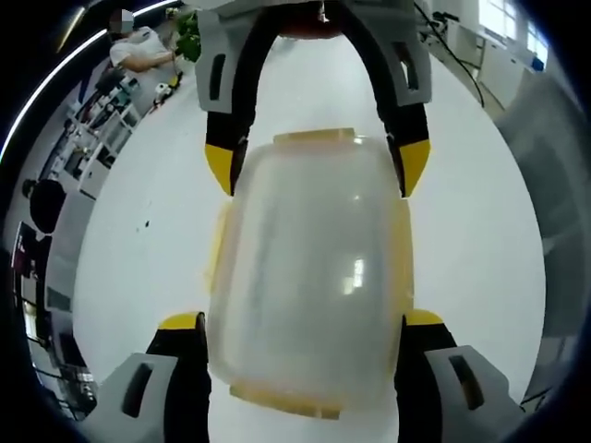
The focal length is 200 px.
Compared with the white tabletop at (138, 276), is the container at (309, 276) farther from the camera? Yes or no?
no
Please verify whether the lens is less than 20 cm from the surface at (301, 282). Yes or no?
yes
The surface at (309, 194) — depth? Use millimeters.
roughly 171 mm
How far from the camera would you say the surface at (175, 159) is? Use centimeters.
roughly 30.7 cm
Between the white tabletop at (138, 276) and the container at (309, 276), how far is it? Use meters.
roughly 0.274 m
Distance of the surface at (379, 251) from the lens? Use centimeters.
roughly 13.9 cm
